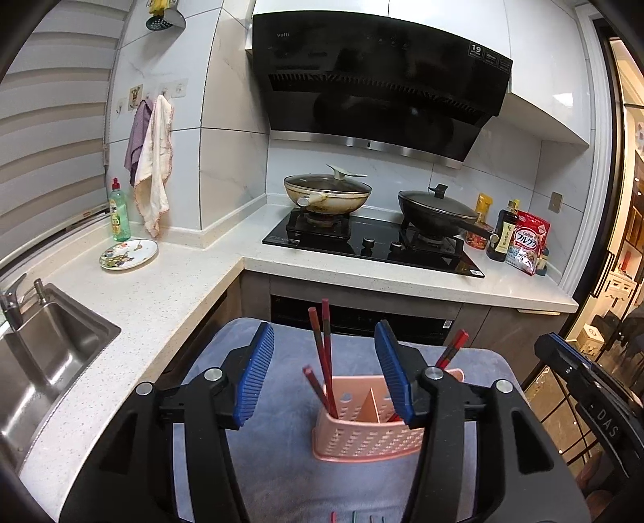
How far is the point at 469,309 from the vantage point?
0.683 metres

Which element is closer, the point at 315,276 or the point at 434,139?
the point at 315,276

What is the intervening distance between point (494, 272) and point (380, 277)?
510 millimetres

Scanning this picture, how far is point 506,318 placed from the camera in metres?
0.679

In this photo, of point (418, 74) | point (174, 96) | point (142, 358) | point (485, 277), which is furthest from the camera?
point (485, 277)

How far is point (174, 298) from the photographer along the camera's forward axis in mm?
469

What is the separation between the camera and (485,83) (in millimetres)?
537

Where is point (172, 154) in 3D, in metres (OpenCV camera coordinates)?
(-0.438, -0.312, 0.578)

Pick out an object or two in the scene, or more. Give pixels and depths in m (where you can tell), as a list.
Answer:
- pink perforated utensil basket [366,436]: 0.226 m
- grey-blue mat [281,462]: 0.261 m
- sink [44,354]
- L-shaped white counter [160,290]: 0.483 m
- hob [374,245]: 0.842 m
- plate [129,253]: 0.583 m

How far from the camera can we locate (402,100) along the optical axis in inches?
30.38

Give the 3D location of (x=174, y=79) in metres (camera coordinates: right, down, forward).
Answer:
(-0.432, -0.529, 0.475)

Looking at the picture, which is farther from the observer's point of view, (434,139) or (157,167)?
(434,139)

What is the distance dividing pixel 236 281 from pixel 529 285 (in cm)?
106.2

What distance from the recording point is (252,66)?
0.693 metres

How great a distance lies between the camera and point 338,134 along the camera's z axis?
38.31 inches

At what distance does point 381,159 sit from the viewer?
1064mm

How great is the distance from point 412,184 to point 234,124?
831 mm

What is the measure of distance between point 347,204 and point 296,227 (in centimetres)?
20.2
